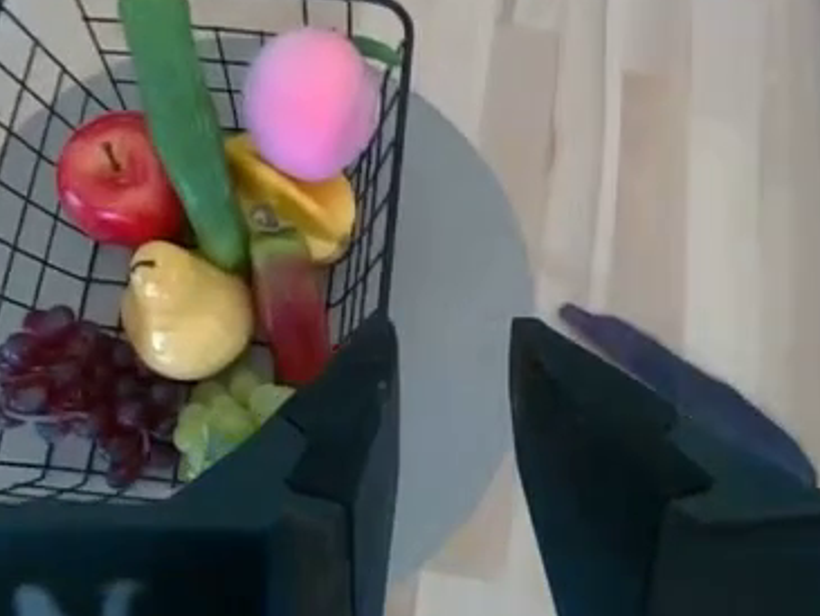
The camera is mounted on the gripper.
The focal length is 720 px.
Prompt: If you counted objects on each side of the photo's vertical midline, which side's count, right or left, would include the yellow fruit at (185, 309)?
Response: left

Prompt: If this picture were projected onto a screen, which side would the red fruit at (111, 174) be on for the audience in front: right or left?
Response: left

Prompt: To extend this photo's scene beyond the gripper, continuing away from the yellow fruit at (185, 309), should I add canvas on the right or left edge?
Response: right

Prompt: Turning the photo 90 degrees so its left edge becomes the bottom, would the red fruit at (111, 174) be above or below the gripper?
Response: below

